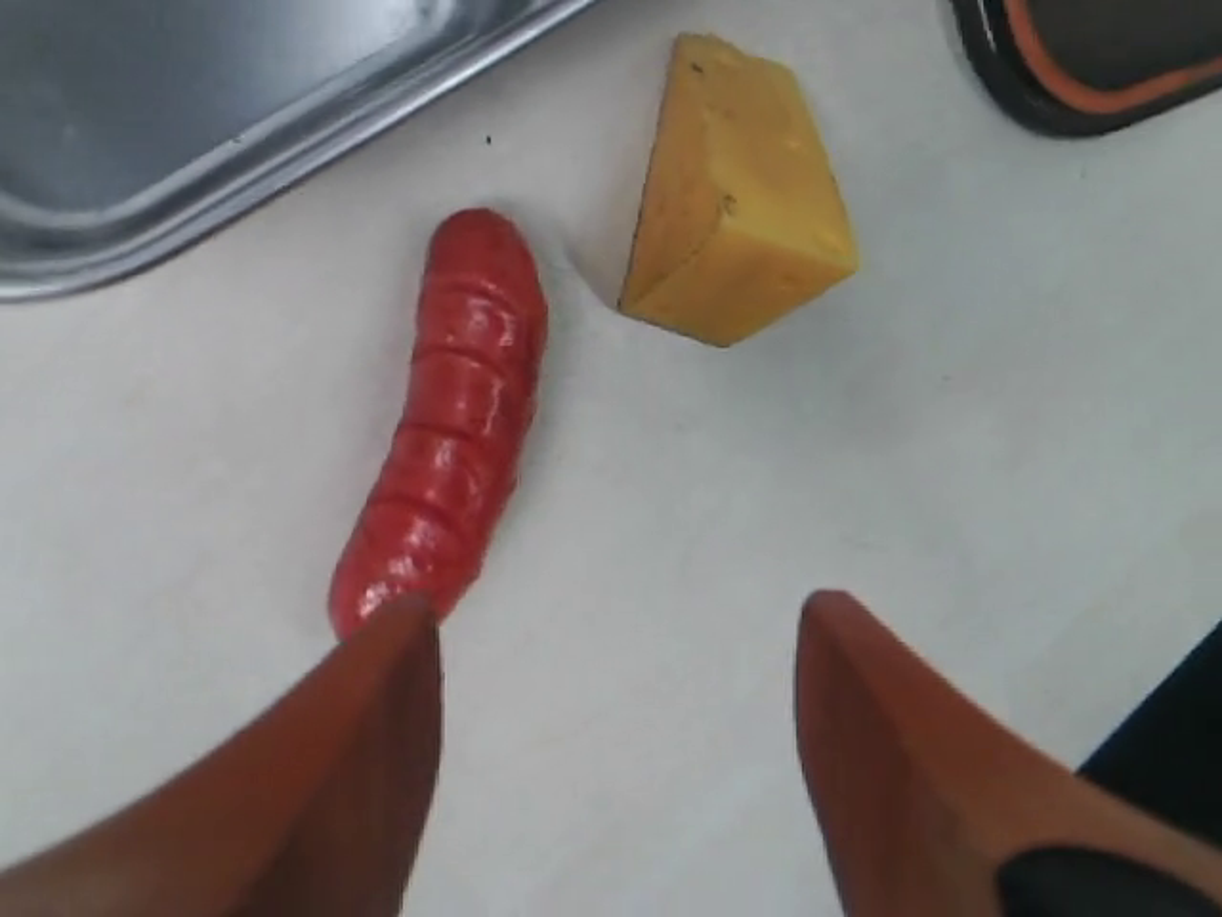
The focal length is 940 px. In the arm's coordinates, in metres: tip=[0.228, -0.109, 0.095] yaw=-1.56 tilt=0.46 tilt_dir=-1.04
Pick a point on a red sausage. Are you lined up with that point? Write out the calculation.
Red sausage: pixel (453, 419)
Spot straight below the gripper: (471, 532)
Error right in the picture ~ -0.003 m
Error up in the picture ~ 0.022 m
Picture right, in the arm's axes = (cos(yaw), sin(yaw)) = (cos(-1.56), sin(-1.56)) = (0.011, -1.000)
Picture up, in the arm's axes = (-sin(yaw), cos(yaw)) = (1.000, 0.011)
Move = error right * picture right + error up * picture up = -0.003 * (0.011, -1.000) + 0.022 * (1.000, 0.011) = (0.022, 0.003) m
New position = tip + move = (0.228, -0.109) + (0.022, 0.003) = (0.250, -0.106) m
Length of the move = sqrt(0.022**2 + 0.003**2) = 0.022 m
Lined up (within 0.02 m)? 0.022 >= 0.02, so no
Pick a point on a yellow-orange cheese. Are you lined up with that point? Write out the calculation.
Yellow-orange cheese: pixel (736, 191)
Spot straight below the gripper: (471, 532)
Error right in the picture ~ 0.054 m
Error up in the picture ~ 0.066 m
Picture right, in the arm's axes = (cos(yaw), sin(yaw)) = (cos(-1.56), sin(-1.56)) = (0.011, -1.000)
Picture up, in the arm's axes = (-sin(yaw), cos(yaw)) = (1.000, 0.011)
Move = error right * picture right + error up * picture up = 0.054 * (0.011, -1.000) + 0.066 * (1.000, 0.011) = (0.067, -0.053) m
New position = tip + move = (0.228, -0.109) + (0.067, -0.053) = (0.295, -0.162) m
Length of the move = sqrt(0.067**2 + (-0.053)**2) = 0.085 m
Lined up (within 0.02 m)? 0.085 >= 0.02, so no
